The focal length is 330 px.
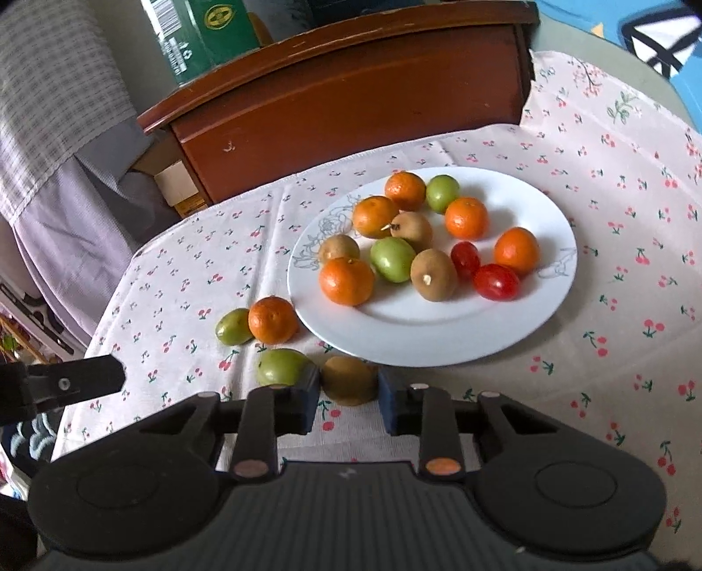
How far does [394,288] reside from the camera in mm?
207

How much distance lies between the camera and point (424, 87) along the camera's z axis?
1.017ft

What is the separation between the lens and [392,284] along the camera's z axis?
0.210 meters

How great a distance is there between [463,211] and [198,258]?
27.4 cm

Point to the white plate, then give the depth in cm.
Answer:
(439, 342), 16.4 cm

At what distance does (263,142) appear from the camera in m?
0.355

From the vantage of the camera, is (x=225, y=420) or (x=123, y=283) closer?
(x=225, y=420)

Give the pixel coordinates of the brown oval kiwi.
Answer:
(350,380)

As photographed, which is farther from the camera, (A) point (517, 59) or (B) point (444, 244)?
(A) point (517, 59)

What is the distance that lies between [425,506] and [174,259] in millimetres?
387

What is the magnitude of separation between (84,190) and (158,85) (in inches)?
14.94

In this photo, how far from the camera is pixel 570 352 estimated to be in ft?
0.468

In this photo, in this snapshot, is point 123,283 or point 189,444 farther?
point 123,283

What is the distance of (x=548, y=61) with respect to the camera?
0.765 ft

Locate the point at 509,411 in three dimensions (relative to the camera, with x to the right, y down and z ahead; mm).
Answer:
(44, 31, 77)

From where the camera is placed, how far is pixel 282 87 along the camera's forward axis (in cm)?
30.5

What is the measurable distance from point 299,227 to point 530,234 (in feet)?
0.679

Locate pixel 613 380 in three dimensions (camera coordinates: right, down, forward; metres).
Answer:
(0.136, 0.043, 0.121)

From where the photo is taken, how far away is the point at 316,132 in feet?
1.149
